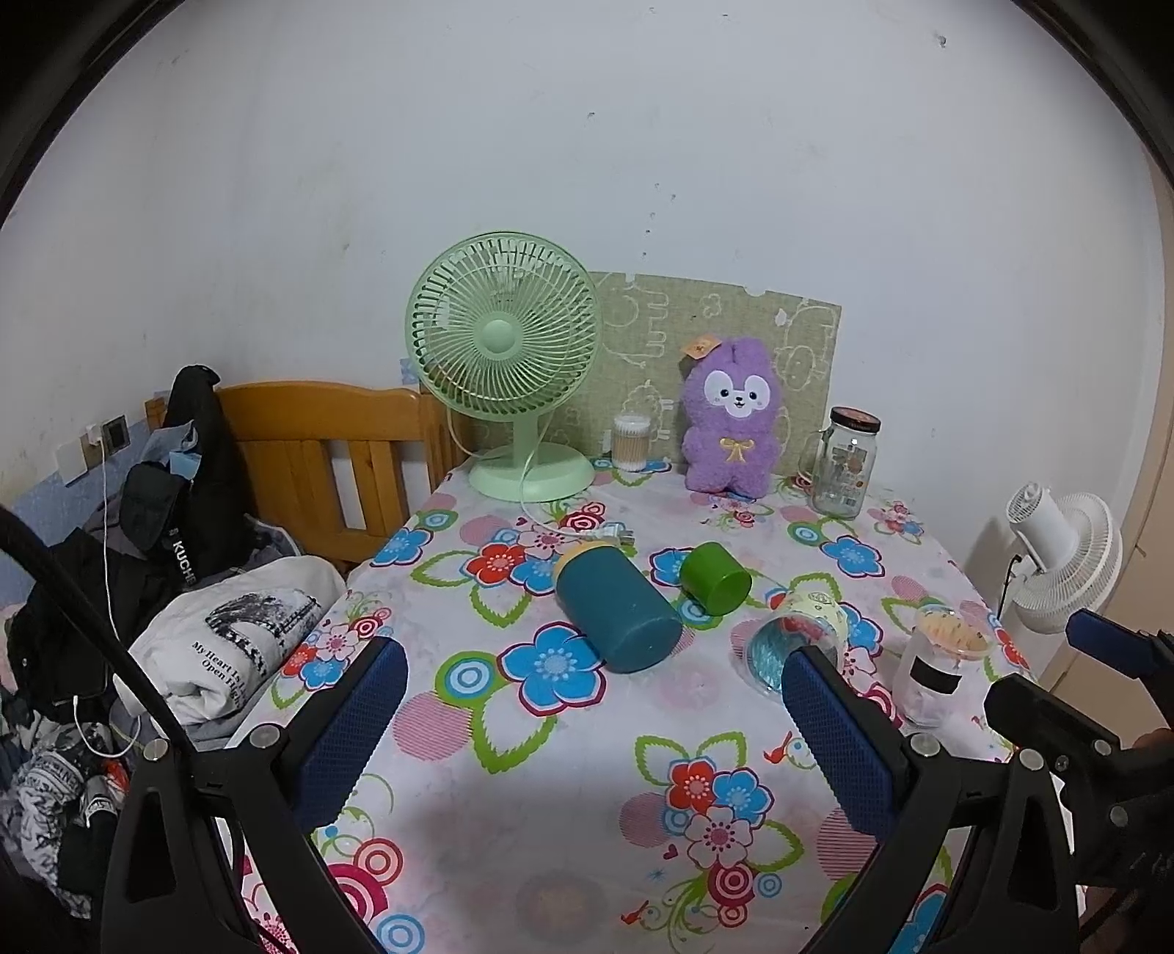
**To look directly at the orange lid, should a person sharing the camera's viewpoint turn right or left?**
right

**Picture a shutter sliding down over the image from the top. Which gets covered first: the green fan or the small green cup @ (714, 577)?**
the green fan

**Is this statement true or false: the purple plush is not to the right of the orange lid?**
true

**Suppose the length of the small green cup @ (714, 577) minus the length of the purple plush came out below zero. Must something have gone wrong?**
no

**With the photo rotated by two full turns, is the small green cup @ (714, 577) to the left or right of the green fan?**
right

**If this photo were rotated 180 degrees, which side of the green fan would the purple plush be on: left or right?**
left

